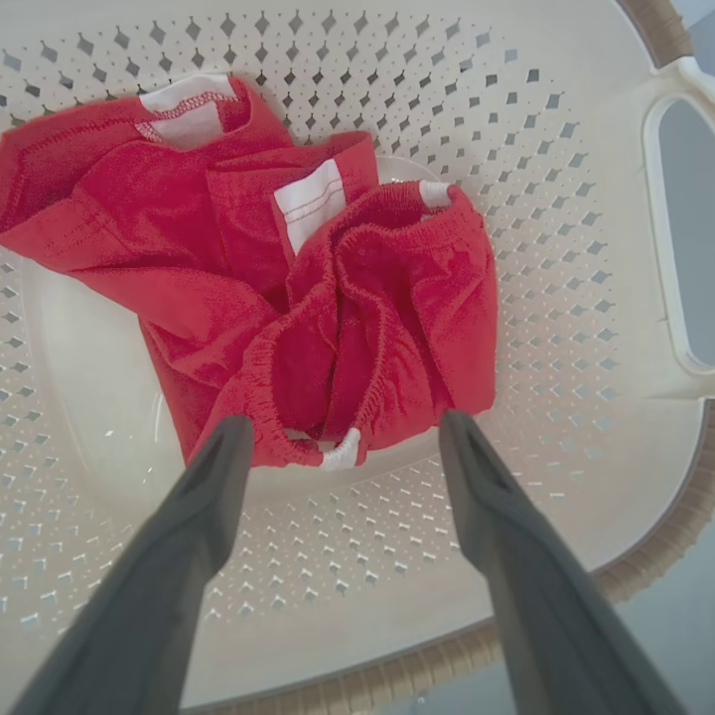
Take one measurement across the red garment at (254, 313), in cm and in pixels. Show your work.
Actual size: about 17.7 cm
Endpoints: (192, 77), (293, 461)
Size in the image = sqrt((293 - 192)^2 + (461 - 77)^2) = 397 px
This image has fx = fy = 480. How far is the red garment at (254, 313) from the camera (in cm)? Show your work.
Distance from the camera = focal length * actual size / size in the image = 480 * 17.7 / 397 = 21.4 cm
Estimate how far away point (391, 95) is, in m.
0.238
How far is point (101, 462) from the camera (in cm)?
27.2
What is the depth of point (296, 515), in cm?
24.5
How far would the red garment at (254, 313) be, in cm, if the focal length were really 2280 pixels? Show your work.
Distance from the camera = focal length * actual size / size in the image = 2280 * 17.7 / 397 = 101.7 cm
